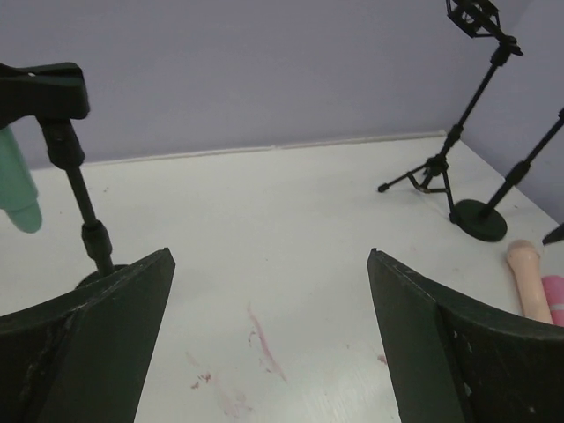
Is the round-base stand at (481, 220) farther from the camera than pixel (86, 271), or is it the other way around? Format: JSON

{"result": "round-base stand at (481, 220)"}

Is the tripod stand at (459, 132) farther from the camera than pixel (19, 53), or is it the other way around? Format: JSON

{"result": "tripod stand at (459, 132)"}

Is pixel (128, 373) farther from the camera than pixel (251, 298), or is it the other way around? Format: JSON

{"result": "pixel (251, 298)"}

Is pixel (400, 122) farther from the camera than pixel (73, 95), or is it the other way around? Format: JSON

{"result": "pixel (400, 122)"}

